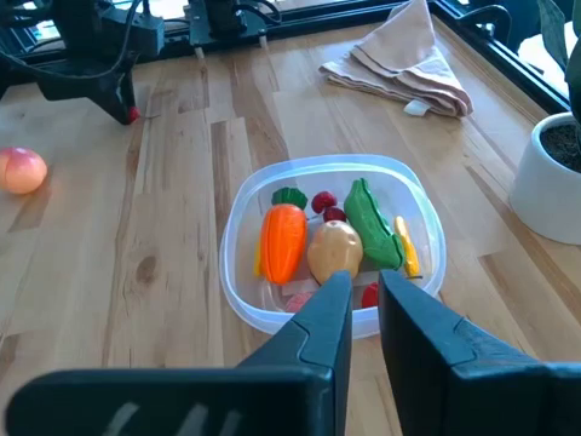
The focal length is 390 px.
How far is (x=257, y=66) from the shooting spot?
0.658 metres

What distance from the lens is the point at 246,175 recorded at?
1.531ft

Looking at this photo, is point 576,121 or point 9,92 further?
point 9,92

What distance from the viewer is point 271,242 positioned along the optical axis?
0.349 metres

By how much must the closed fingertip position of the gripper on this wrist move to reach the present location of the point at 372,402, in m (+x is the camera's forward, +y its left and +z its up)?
(0.163, -0.036, -0.111)

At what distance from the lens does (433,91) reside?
0.506 metres

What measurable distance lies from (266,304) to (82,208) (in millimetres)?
260

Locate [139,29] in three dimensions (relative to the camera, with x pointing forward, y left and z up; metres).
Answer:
(0.447, 0.164, 0.207)

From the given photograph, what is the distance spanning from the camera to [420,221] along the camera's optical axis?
356 mm

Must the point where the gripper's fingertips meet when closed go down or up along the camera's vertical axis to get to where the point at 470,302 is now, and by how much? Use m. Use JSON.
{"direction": "down", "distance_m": 0.051}

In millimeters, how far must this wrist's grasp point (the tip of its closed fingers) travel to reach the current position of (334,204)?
287

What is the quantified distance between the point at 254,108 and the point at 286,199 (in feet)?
0.749

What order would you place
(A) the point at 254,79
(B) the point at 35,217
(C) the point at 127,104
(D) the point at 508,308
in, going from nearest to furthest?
(D) the point at 508,308 < (B) the point at 35,217 < (C) the point at 127,104 < (A) the point at 254,79

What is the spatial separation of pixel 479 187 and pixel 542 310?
151mm

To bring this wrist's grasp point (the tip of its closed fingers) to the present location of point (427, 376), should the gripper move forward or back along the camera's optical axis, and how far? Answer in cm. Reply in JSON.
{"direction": "back", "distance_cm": 4.3}

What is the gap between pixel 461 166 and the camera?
16.89 inches

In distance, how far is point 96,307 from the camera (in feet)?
1.191

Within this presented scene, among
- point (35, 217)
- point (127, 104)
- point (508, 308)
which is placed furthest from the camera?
point (127, 104)

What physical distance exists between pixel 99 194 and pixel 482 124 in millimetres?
472

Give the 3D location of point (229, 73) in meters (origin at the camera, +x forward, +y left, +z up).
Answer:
(0.651, 0.098, 0.235)

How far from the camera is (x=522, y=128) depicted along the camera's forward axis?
463 mm

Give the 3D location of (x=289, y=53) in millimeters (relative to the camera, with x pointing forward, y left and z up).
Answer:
(678, 0, 282)

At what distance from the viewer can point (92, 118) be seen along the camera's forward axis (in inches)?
23.54

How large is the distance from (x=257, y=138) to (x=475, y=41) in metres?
0.411

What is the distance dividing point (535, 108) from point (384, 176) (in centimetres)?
27.1

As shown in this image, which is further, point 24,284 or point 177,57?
point 177,57

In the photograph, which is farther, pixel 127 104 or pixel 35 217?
pixel 127 104
